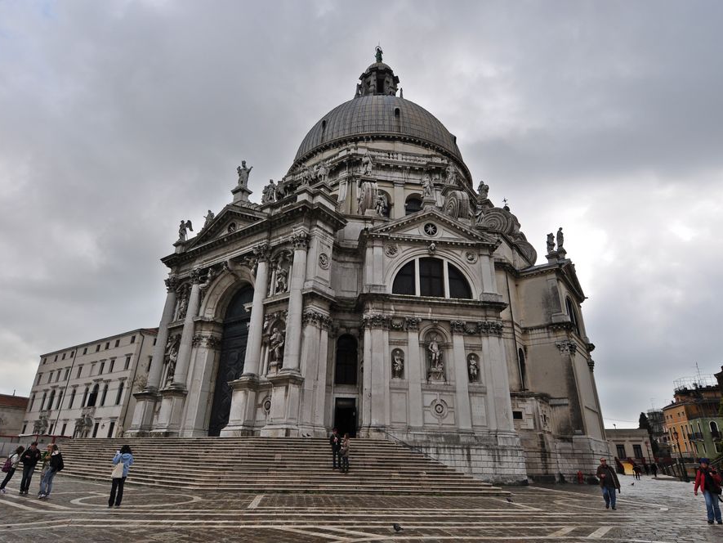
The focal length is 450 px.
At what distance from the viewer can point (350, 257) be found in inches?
1020

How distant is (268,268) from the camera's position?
24536mm

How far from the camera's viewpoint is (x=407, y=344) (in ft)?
73.4

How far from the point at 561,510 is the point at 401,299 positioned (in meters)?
12.5

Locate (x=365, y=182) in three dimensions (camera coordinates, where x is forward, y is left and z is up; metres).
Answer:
(30.33, -0.27, 5.99)

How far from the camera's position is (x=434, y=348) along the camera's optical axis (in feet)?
73.6

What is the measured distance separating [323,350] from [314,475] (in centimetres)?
800

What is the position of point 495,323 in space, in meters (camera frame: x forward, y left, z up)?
(23.17, -6.91, -2.67)

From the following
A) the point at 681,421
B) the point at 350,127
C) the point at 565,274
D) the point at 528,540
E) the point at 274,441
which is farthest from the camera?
the point at 681,421

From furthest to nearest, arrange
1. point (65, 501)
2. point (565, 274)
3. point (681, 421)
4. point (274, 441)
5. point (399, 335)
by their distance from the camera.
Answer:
point (681, 421), point (565, 274), point (399, 335), point (274, 441), point (65, 501)

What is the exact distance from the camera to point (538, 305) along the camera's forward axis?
2943cm

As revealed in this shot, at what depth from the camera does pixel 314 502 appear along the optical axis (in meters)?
11.5

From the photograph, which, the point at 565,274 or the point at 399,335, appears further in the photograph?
the point at 565,274

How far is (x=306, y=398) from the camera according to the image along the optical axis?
2055cm

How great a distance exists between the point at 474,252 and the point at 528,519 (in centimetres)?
1670

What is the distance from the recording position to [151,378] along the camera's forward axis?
27154 millimetres

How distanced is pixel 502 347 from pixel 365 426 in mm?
8092

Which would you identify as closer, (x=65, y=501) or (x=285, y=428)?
(x=65, y=501)

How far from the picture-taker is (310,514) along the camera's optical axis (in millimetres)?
9495

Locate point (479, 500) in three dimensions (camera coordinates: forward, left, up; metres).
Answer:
(13.69, -3.59, -6.96)

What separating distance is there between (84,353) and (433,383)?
45952 millimetres

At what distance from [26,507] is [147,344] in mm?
39355

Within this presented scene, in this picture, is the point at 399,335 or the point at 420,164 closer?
the point at 399,335
